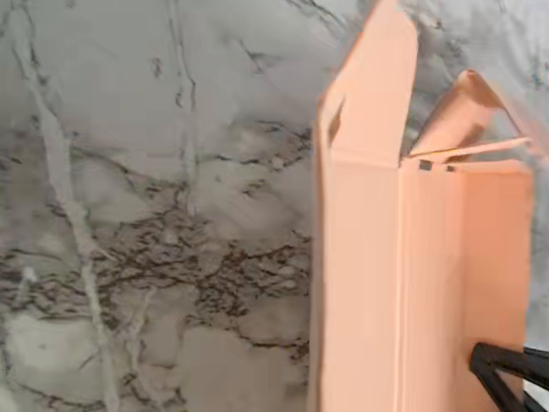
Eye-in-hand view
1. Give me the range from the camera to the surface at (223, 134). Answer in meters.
0.22 m
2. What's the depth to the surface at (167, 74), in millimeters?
205 mm
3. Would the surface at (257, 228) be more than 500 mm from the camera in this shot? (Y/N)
N
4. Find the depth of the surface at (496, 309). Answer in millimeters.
303 mm
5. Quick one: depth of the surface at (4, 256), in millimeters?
165 mm
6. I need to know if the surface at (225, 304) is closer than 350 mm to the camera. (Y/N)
Y
